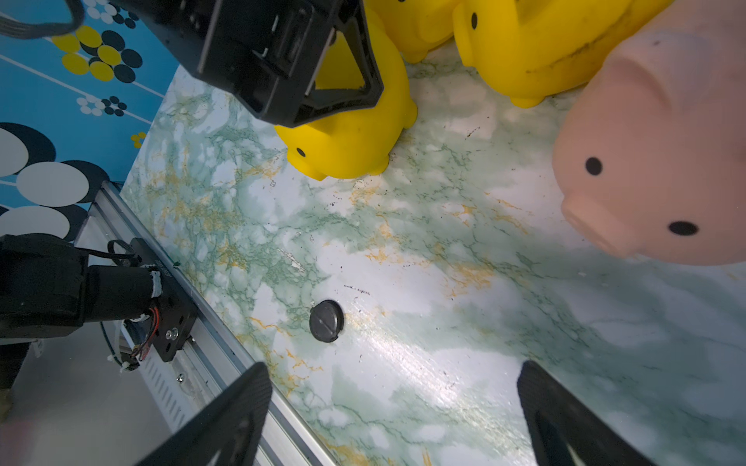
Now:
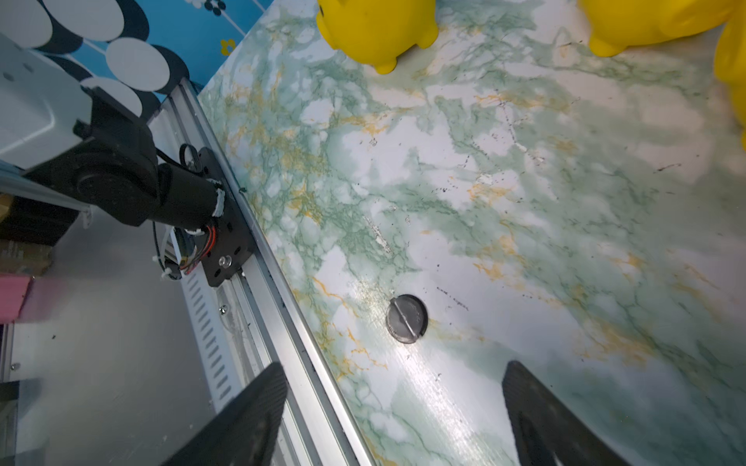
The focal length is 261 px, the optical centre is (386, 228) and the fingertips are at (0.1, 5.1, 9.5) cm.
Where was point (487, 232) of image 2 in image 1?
[369, 226]
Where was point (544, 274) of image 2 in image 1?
[413, 244]
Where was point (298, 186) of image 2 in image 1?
[222, 243]
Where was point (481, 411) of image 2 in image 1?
[395, 371]
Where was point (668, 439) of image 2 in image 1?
[515, 333]
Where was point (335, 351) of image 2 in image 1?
[280, 373]
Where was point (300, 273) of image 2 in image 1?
[239, 318]
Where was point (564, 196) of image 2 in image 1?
[414, 178]
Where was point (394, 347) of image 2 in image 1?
[323, 348]
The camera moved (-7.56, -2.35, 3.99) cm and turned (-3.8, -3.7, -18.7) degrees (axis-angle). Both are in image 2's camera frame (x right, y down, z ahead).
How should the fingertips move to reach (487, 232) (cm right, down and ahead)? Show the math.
In image 1: (369, 226)
Lens distortion: small
With the camera's turn undone = (369, 226) rotated by (3.8, 3.7, 18.7) degrees = (390, 206)
Disparity in x = 390 - 487 = -97 px
Pixels from centre = 390 - 386 = 4 px
Depth = (focal length × move right - pixels from centre × move ahead) / disparity = (261 × (-7.56) - 4 × 3.99) / (-97) = (-1973.16 - 15.96) / (-97) = -1989.12 / (-97) = 20.5 cm
Right of the camera = (x - centre x) × depth / focal length = (487 - 386) × 20.5 / 261 = 7.9 cm
Down from the camera = (y - centre y) × depth / focal length = (232 - 228) × 20.5 / 261 = 0.3 cm
From the fingertips = (right, down, depth) - fingertips = (7.9, 0.3, 20.5) - (0.1, 5.1, 9.5) = (7.8, -4.8, 11.0) cm
Between the fingers? no
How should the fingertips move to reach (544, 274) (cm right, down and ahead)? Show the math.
In image 1: (413, 244)
Lens distortion: small
With the camera's turn undone = (413, 244) rotated by (3.8, 3.7, 18.7) degrees = (426, 238)
Disparity in x = 426 - 544 = -118 px
Pixels from centre = 426 - 386 = 40 px
Depth = (focal length × move right - pixels from centre × move ahead) / disparity = (261 × (-7.56) - 40 × 3.99) / (-118) = (-1973.16 - 159.6) / (-118) = -2132.76 / (-118) = 18.1 cm
Right of the camera ≈ 10.8 cm
Down from the camera ≈ 3.0 cm
From the fingertips = (right, down, depth) - fingertips = (10.8, 3.0, 18.1) - (0.1, 5.1, 9.5) = (10.7, -2.1, 8.6) cm
Between the fingers? no
